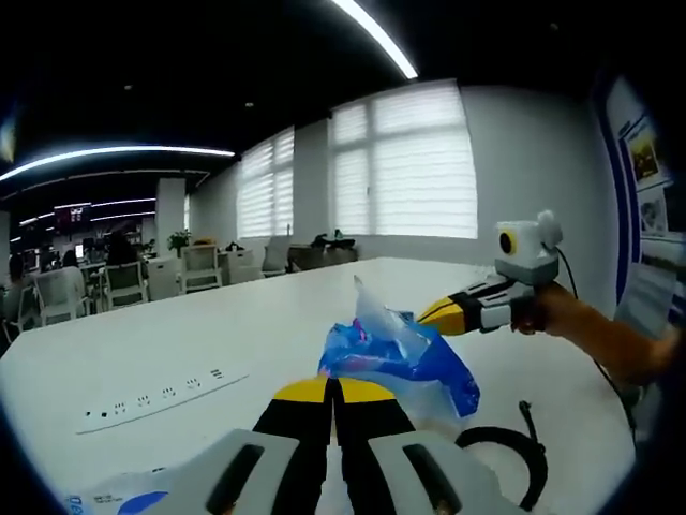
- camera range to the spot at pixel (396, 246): 228 cm
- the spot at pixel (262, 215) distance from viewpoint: 360 cm
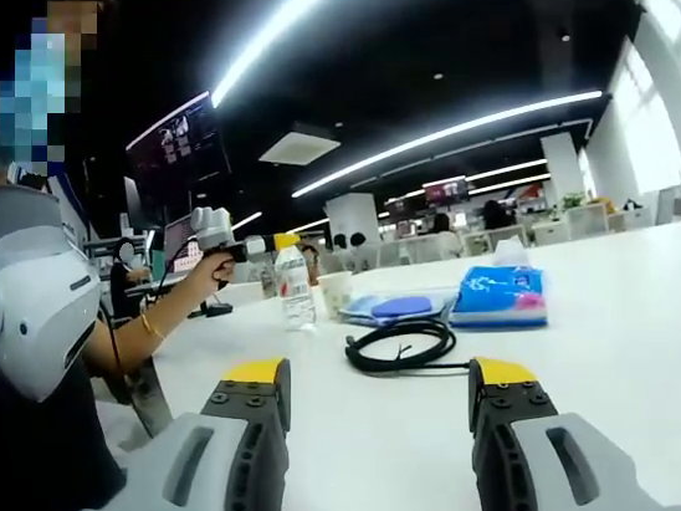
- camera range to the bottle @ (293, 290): 45 cm
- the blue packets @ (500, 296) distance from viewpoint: 28 cm
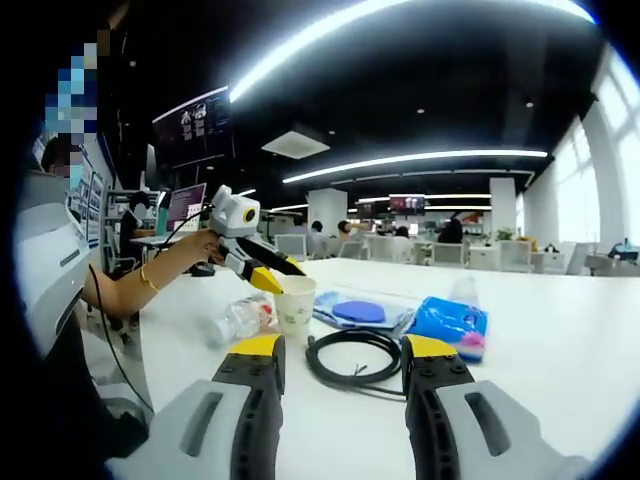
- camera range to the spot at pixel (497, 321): 33 cm
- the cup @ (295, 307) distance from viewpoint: 30 cm
